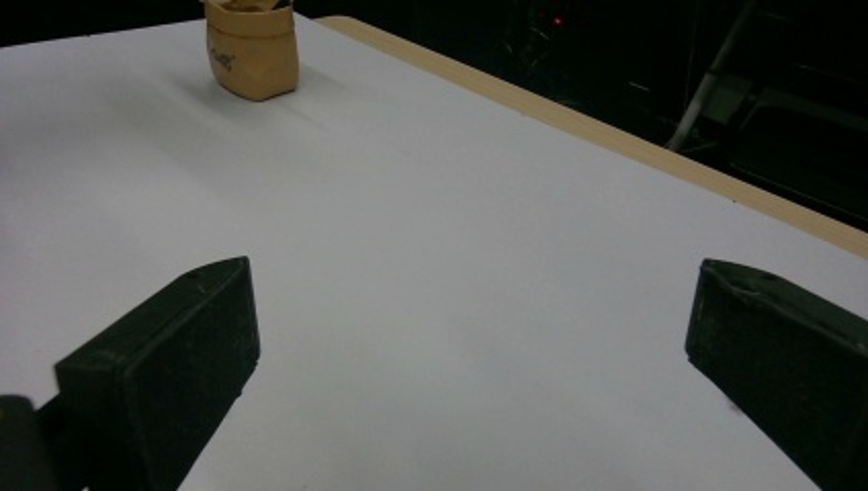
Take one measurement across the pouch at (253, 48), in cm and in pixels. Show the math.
True size ≈ 7.8 cm
Edge pixels: (207, 53), (295, 45)
Size in the image = √((295 - 207)² + (53 - 45)²) = 88 px
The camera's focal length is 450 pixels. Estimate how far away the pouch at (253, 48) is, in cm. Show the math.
Distance = focal length × true size / size in the image = 450 × 7.8 / 88 = 39.9 cm
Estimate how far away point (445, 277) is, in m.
0.27
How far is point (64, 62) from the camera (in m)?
0.42
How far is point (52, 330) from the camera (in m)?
0.21
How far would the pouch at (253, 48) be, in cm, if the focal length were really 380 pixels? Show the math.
Distance = focal length × true size / size in the image = 380 × 7.8 / 88 = 33.7 cm
